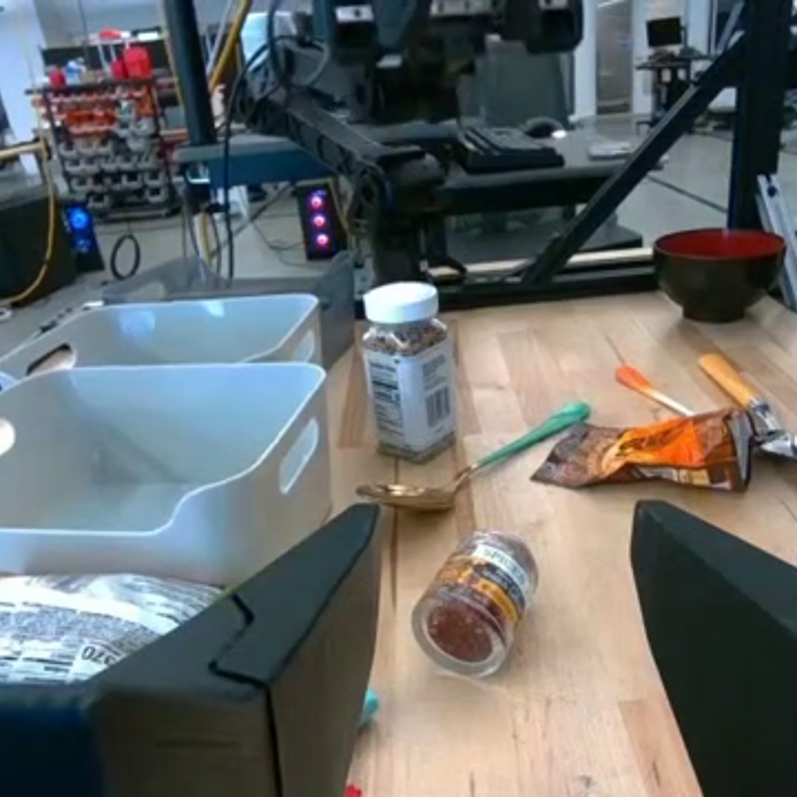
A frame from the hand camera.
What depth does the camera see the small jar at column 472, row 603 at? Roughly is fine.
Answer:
282 millimeters
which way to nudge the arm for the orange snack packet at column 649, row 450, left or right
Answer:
right
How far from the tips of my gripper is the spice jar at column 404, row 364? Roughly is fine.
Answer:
324 millimeters
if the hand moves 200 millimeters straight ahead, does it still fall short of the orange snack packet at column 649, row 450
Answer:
yes
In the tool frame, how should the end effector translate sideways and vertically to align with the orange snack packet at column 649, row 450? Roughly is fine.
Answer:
right 106 millimeters, then down 109 millimeters
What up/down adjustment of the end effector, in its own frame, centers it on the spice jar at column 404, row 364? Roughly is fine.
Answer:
down 68 millimeters
